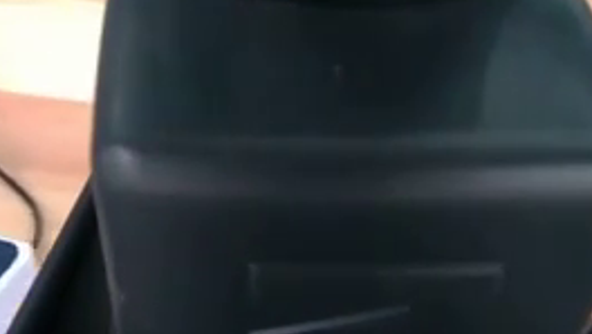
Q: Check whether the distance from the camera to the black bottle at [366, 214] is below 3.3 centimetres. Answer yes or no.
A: No.
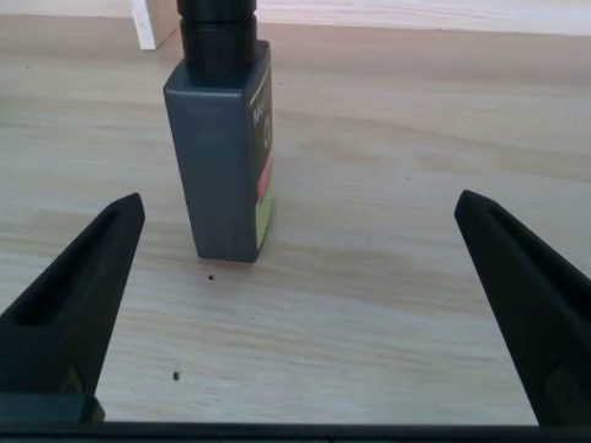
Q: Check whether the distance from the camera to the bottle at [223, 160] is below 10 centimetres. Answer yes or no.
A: No.
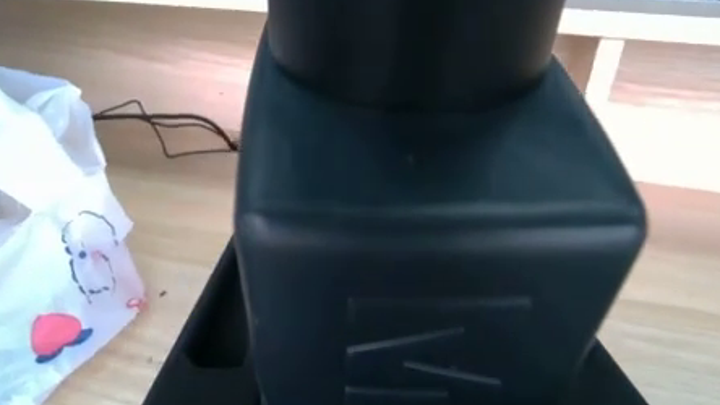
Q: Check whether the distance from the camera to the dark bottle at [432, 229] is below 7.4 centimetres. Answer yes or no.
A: Yes.
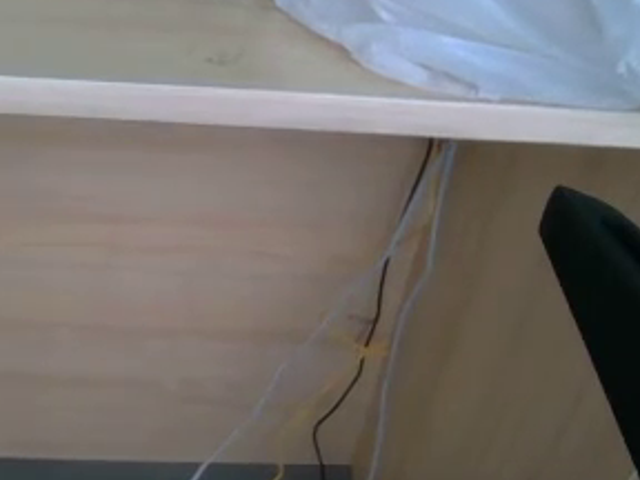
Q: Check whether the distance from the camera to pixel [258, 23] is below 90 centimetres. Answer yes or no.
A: Yes.
